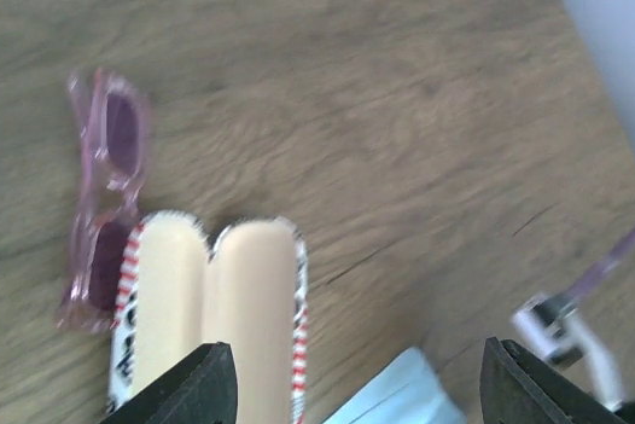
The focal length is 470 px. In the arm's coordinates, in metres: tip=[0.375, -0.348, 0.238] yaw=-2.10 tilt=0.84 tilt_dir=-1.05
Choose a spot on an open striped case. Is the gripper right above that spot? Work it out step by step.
Open striped case: at (213, 315)
Where the gripper would land: (181, 344)
Gap right in the picture ≈ 0.017 m
Gap up in the picture ≈ 0.017 m
Picture right, in the arm's axes = (cos(yaw), sin(yaw)) = (cos(-2.10), sin(-2.10)) = (-0.505, -0.863)
Picture up, in the arm's axes = (-sin(yaw), cos(yaw)) = (0.863, -0.505)
Move = gap right · picture right + gap up · picture up = 0.017 · (-0.505, -0.863) + 0.017 · (0.863, -0.505) = (0.006, -0.023) m
Target = tip + move = (0.375, -0.348) + (0.006, -0.023) = (0.381, -0.371) m
Distance to move = √(0.006² + (-0.023)²) = 0.024 m
Lined up (within 0.02 m)? 0.024 ≥ 0.02, so no
